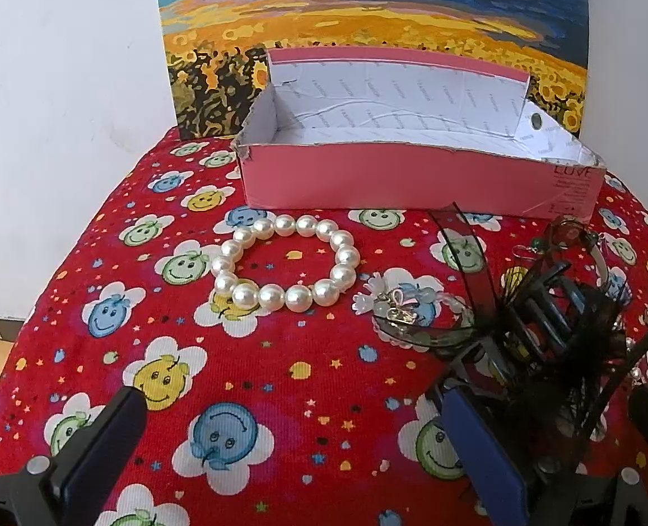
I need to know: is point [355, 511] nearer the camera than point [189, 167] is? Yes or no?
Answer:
Yes
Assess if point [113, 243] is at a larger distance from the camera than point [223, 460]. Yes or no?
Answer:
Yes
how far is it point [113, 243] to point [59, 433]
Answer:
5.5 inches
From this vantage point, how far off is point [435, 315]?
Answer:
6.3 inches
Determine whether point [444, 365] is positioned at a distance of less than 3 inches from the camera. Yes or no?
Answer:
No
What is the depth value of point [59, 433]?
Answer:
4.3 inches
